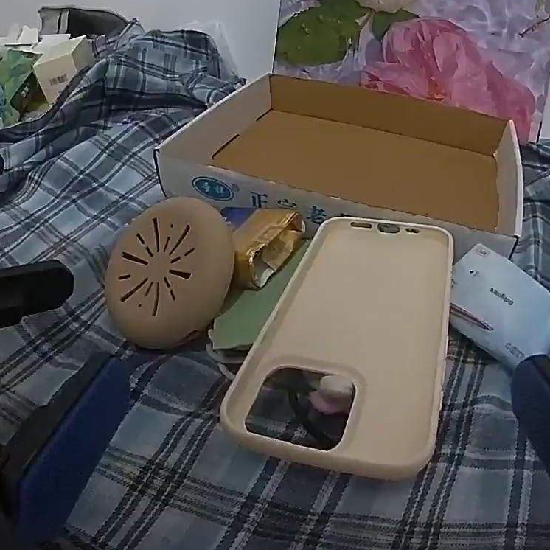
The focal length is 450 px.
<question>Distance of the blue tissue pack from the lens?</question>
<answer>About 19.3 centimeters</answer>
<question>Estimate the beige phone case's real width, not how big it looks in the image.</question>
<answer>About 7.2 centimeters</answer>
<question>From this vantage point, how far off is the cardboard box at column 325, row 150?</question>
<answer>About 37.9 centimeters</answer>
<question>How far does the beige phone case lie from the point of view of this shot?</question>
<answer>About 19.2 centimeters</answer>
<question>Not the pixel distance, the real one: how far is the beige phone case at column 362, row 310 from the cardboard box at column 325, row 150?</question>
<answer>About 21.2 centimeters</answer>
